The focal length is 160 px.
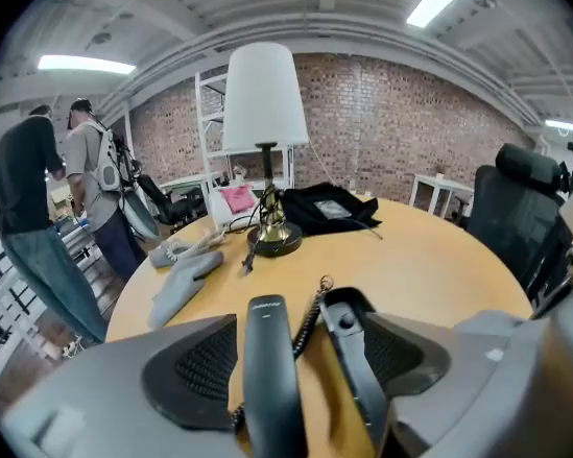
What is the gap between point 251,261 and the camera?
0.284 m

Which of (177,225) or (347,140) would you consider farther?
(177,225)

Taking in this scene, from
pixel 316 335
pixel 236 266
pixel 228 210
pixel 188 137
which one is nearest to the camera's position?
pixel 316 335

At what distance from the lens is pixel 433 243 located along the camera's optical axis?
32.0cm

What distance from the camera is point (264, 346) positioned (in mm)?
131

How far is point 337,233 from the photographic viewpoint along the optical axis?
15.69 inches

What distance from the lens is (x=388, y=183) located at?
2038 mm

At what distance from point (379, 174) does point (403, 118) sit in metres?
0.894

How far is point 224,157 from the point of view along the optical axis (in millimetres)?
2232

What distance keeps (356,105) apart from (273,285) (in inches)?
95.48

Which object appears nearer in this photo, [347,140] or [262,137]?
[262,137]

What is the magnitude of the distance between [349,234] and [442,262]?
0.237 m

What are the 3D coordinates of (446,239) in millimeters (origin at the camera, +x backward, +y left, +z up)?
(-333, -469, -21)

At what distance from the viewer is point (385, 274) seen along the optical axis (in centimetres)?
24.7

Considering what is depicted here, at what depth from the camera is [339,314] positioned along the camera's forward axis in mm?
174

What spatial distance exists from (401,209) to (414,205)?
2.247 metres

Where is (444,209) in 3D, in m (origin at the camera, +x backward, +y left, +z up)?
(-1.962, -2.684, 0.405)

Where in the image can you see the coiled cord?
(309, 327)
